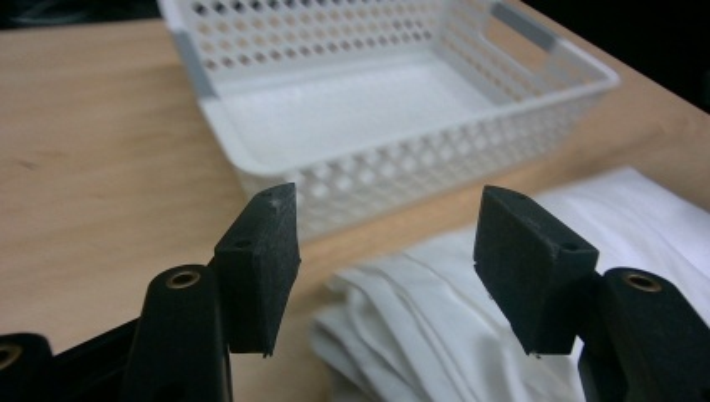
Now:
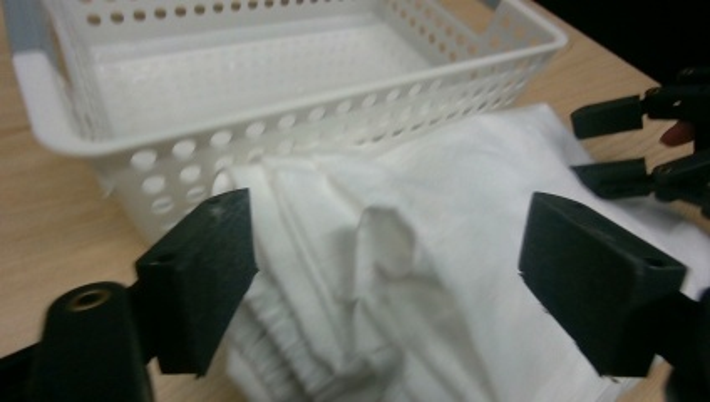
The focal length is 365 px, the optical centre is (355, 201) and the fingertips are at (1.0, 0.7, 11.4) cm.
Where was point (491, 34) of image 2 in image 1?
[546, 72]
